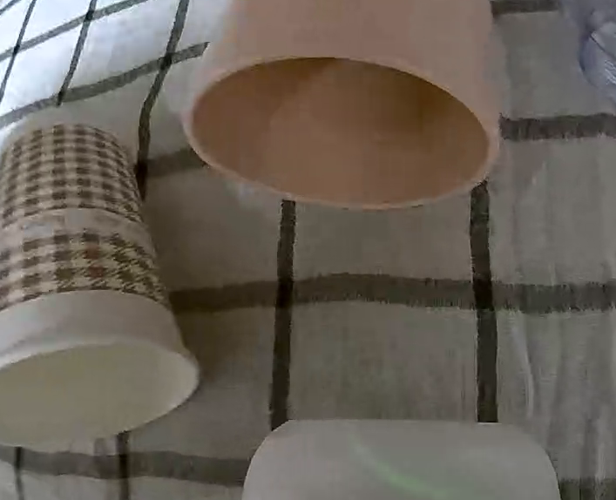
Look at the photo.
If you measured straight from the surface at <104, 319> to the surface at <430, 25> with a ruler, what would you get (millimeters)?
96 mm
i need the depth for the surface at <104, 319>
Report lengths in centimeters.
12.1 cm
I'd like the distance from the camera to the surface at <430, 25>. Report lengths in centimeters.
10.2 cm
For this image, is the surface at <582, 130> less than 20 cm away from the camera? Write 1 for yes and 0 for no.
1
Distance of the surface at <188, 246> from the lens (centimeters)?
18.0 cm
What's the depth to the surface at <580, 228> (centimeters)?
13.7 cm
